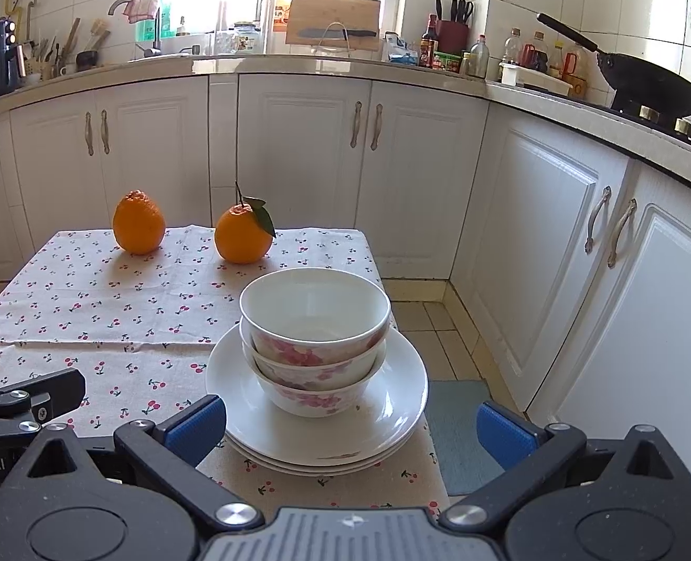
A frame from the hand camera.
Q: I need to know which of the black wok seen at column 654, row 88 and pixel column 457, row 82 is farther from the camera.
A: pixel column 457, row 82
